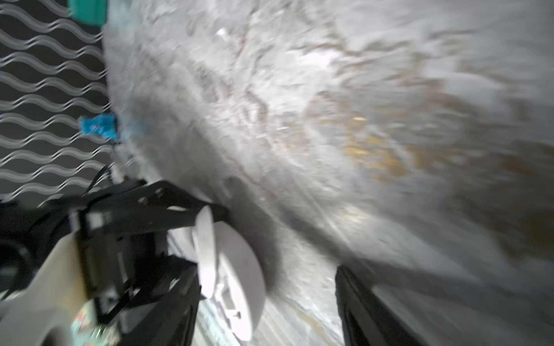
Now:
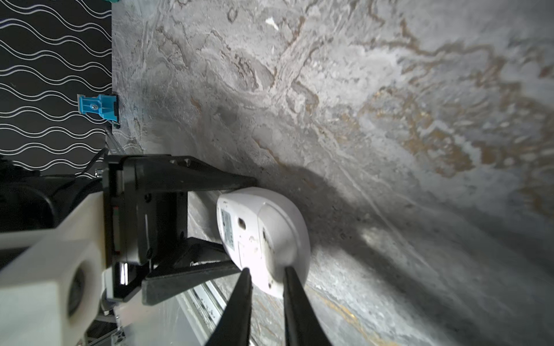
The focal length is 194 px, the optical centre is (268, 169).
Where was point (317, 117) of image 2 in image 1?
[268, 126]
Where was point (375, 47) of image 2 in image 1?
[308, 51]
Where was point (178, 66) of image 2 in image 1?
[156, 82]
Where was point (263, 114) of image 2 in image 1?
[225, 126]
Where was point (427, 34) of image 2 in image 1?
[352, 33]
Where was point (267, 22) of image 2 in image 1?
[218, 33]
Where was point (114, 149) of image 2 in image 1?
[118, 165]
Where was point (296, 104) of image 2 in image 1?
[250, 114]
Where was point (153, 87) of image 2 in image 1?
[140, 104]
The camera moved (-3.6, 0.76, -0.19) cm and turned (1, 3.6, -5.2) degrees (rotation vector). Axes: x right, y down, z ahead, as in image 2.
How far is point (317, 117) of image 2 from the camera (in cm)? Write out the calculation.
In image 1: (268, 126)
Lens distortion: small
Corrected for the turn = (268, 126) rotated by (-1, -3.6, 5.2) degrees = (260, 129)
Parallax in x = 260 − 317 = -57 px
Pixels from centre = 260 − 268 = -8 px
Depth = (focal length × move right − pixels from centre × move ahead) ÷ parallax = (194 × (-3.6) − (-8) × (-0.19)) ÷ (-57) = (-698.4 − 1.52) ÷ (-57) = -699.92 ÷ (-57) = 12.3 cm
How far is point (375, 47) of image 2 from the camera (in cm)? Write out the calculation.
In image 1: (308, 51)
Lens distortion: small, but non-square pixels can throw off triangulation
Estimated depth ≈ 9.9 cm
